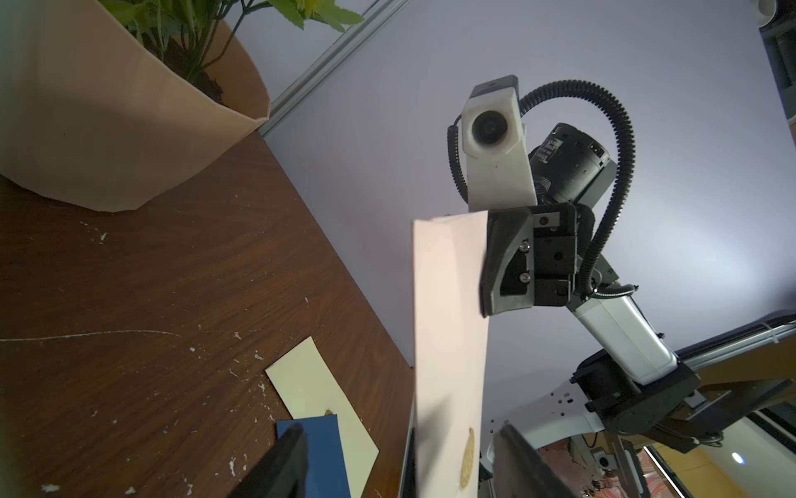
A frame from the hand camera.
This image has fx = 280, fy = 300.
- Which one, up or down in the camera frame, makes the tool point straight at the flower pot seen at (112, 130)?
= up
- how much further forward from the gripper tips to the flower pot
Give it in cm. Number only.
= 16.6
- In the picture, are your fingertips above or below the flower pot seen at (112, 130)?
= below
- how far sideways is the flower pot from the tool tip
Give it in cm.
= 21.1 to the left
